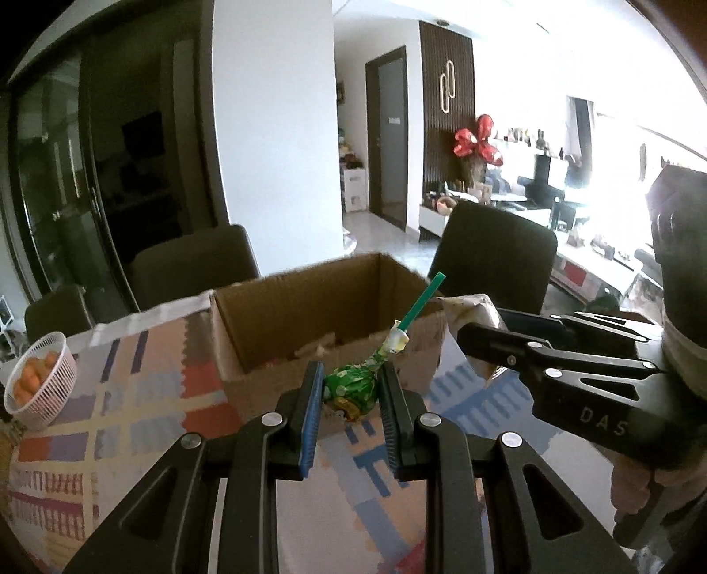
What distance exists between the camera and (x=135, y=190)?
3.517ft

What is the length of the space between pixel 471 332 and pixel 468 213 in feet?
2.467

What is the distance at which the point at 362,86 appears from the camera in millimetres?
2710

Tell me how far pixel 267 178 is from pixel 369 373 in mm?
1315

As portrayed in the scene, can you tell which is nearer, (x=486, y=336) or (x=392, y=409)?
(x=392, y=409)

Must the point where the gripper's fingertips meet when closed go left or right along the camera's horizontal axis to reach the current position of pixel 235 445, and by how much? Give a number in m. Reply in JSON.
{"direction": "left", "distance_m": 0.035}

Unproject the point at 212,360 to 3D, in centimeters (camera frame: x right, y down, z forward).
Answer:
(-23.4, 10.3, 41.2)

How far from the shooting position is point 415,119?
6.988ft

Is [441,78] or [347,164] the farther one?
[347,164]

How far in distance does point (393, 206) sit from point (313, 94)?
251.1 cm

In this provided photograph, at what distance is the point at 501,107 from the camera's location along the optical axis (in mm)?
2111

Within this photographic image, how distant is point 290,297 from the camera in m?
0.344

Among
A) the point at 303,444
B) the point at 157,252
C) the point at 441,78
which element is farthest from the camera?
the point at 441,78

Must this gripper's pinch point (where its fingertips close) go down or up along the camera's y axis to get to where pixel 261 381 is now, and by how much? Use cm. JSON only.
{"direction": "down", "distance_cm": 3.1}

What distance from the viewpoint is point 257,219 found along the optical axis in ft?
4.198

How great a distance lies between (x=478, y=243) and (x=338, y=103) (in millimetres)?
3957

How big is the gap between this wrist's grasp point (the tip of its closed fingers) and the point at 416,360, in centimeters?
16.8

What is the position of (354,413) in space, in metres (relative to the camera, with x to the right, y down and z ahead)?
(0.002, 0.050, 0.112)

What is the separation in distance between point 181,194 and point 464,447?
1673mm

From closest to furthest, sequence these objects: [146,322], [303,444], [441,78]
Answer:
[303,444] < [146,322] < [441,78]

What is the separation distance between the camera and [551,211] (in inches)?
106.62

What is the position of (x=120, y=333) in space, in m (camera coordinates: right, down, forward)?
(-0.541, 0.078, 0.467)

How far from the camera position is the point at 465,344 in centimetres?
13.8

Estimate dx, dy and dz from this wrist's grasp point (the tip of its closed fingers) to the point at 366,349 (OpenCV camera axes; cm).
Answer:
(1.4, 0.8, 10.3)

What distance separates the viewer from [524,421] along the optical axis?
28.9 centimetres

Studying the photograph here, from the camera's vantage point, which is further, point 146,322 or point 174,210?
point 174,210

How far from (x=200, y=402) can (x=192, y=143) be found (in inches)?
52.08
